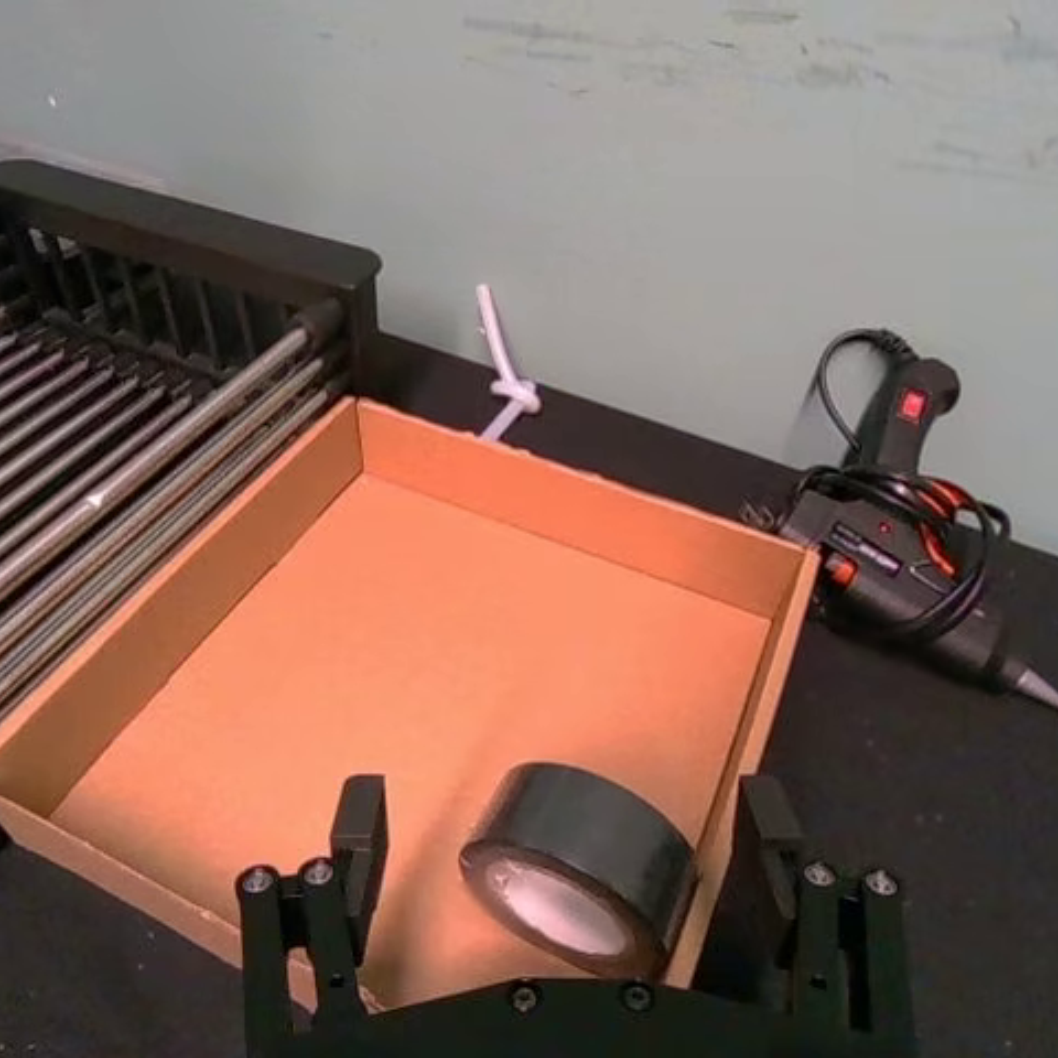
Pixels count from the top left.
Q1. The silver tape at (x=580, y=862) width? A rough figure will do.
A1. 5 centimetres or so.

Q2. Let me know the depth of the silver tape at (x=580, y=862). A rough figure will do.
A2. Around 20 centimetres.

